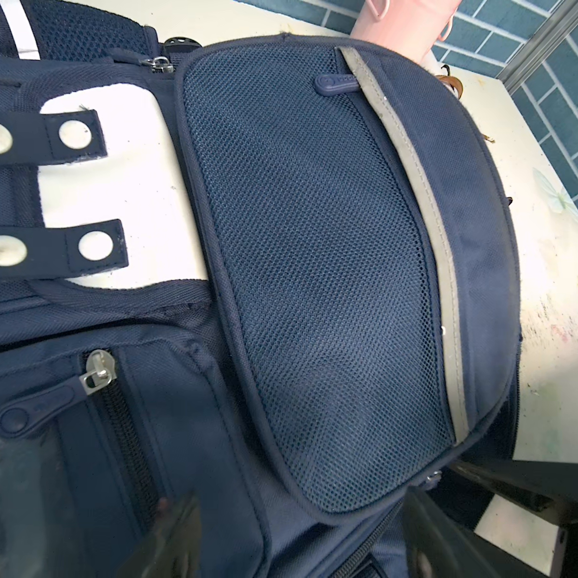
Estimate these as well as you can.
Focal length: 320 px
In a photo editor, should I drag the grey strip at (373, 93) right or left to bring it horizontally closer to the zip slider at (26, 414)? left
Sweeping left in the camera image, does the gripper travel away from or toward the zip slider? toward
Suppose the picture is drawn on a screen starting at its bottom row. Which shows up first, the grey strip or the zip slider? the zip slider
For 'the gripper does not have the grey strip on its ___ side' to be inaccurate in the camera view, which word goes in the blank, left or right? right
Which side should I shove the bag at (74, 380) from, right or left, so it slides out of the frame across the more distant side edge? left
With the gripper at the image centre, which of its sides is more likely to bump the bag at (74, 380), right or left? left
